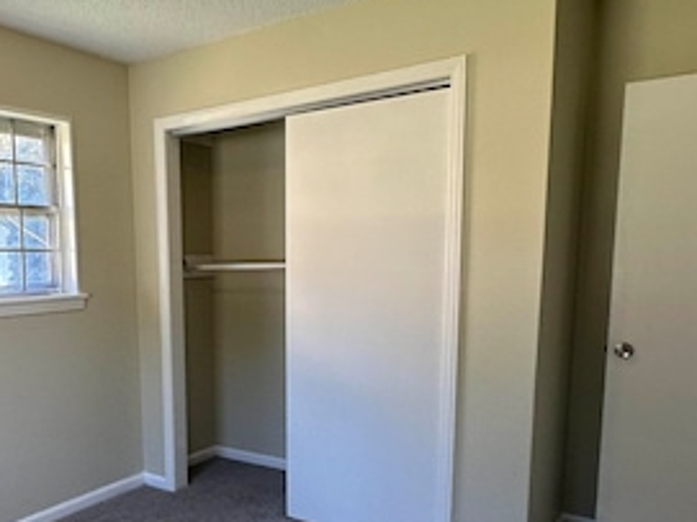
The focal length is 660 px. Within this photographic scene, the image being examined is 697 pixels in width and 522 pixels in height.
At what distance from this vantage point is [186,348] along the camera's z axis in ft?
13.8

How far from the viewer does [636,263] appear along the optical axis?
10.8ft

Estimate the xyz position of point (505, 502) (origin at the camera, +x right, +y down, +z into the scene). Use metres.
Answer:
(0.62, 1.02, 2.89)

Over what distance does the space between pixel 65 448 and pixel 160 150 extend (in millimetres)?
1714

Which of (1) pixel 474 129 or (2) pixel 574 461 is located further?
(2) pixel 574 461

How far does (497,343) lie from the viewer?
292 centimetres

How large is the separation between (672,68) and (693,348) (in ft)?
3.94

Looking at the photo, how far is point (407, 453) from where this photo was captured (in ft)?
10.1

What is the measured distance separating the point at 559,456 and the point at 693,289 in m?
0.92

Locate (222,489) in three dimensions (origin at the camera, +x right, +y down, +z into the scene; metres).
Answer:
(-0.76, 1.37, 3.77)

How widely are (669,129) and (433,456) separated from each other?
166cm

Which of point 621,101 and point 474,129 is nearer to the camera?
point 474,129

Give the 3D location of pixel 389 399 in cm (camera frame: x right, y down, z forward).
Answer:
(16, 65, 314)

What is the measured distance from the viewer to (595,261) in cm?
352

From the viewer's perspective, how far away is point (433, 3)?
9.86 feet

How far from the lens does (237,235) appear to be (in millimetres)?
4428

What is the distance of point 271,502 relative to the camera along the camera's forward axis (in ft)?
11.8

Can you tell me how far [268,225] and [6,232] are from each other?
175 centimetres

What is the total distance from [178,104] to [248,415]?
2.04m

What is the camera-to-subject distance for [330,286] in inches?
128
